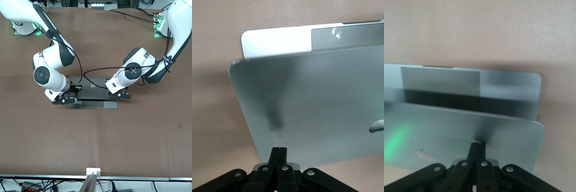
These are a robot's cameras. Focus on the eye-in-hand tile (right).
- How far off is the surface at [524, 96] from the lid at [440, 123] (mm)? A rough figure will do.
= 115
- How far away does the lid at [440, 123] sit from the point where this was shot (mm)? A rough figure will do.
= 161
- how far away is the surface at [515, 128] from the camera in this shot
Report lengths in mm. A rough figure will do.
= 140
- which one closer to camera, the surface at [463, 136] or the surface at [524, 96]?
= surface at [463, 136]
